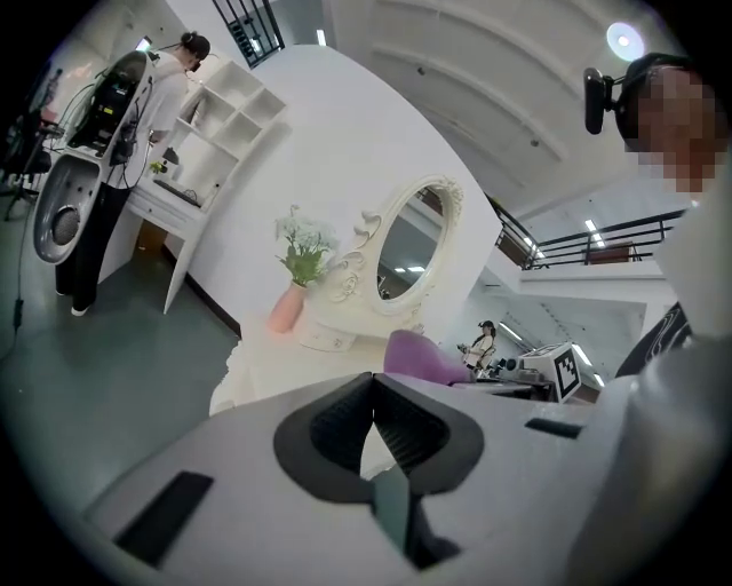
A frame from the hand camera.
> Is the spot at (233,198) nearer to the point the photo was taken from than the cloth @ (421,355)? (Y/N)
N.
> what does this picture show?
it's a fisheye view past a gripper's black jaws of a bright white room with a cream vanity, a mirror, a vase of flowers and a few people around.
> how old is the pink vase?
i can't tell how old the vase is from a photo.
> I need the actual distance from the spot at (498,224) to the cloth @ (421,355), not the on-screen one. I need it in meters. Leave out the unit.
1.61
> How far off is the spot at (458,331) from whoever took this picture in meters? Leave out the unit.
4.00
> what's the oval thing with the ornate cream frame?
it's a mirror.
